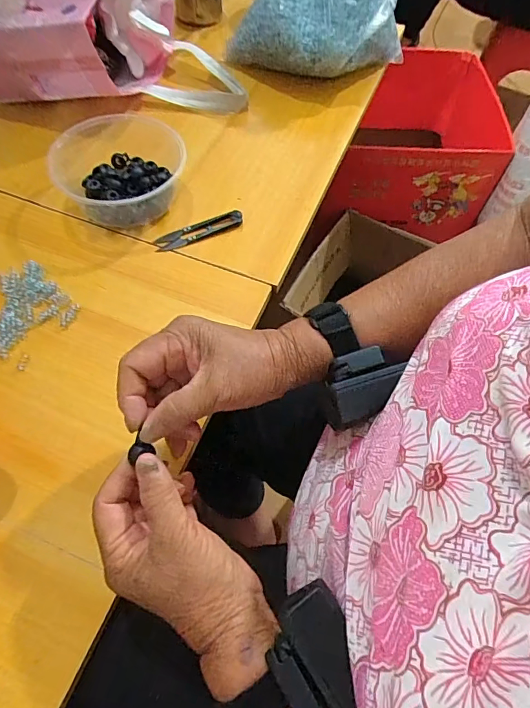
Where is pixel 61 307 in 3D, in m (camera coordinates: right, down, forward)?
(-0.202, -0.047, 0.434)

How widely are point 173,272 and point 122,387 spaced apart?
0.210 meters

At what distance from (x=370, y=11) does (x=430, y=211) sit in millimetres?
444

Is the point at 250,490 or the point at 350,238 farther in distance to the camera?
the point at 350,238

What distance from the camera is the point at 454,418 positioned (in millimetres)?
196

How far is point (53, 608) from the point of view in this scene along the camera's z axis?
0.316 metres

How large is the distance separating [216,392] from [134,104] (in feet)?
1.614

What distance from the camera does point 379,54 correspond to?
0.637m

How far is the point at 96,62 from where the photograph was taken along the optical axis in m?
0.501

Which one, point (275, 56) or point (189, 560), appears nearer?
point (189, 560)

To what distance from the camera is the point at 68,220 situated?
49.1cm

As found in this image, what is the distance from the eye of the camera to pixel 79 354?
414 mm

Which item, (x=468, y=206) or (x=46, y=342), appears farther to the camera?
(x=468, y=206)

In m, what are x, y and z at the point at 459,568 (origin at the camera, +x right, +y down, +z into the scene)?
(0.076, 0.084, 0.172)

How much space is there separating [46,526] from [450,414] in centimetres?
30.9

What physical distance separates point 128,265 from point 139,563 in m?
0.309

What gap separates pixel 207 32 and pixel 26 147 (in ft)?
1.081

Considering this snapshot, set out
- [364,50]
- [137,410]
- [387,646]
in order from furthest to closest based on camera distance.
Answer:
[364,50]
[137,410]
[387,646]

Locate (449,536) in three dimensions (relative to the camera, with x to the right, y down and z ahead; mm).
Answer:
(75, 74, 178)

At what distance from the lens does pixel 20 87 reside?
0.551 metres

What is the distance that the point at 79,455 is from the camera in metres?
0.368

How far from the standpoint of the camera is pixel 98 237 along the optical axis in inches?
19.02

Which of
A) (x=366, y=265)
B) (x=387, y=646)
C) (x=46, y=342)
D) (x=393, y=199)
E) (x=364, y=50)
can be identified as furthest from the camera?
(x=366, y=265)
